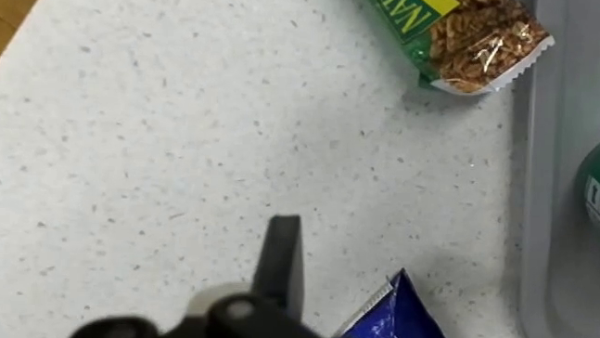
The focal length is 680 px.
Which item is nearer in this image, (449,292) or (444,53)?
(444,53)

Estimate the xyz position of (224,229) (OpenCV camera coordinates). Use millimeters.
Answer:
(-32, 27, 301)

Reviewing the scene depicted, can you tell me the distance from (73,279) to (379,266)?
0.14 metres

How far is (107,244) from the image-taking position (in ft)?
0.99

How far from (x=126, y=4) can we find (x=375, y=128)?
0.361 feet

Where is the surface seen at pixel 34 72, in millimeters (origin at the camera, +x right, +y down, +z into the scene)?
(-101, -37, 270)

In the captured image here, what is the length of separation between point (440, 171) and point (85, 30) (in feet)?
0.51

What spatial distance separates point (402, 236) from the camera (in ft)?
1.01

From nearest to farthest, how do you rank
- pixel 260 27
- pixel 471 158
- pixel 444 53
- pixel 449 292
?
pixel 444 53 < pixel 260 27 < pixel 471 158 < pixel 449 292

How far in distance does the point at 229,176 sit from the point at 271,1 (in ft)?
0.25

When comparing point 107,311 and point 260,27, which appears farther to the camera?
point 107,311

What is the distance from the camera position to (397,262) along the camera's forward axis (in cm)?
31.3

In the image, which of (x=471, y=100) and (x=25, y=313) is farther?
(x=25, y=313)

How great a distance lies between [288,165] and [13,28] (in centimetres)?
97.2

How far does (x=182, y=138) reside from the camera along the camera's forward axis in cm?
28.4

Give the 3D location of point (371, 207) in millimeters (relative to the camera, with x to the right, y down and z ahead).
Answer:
(32, 17, 301)

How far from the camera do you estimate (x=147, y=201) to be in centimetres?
29.4

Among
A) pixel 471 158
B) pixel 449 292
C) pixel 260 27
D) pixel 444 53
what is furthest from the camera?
pixel 449 292

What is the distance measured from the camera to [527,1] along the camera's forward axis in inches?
10.58

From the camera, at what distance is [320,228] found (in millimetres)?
304

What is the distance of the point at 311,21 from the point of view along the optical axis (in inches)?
10.55

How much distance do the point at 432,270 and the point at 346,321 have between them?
48 millimetres

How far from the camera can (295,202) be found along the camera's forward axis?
298mm
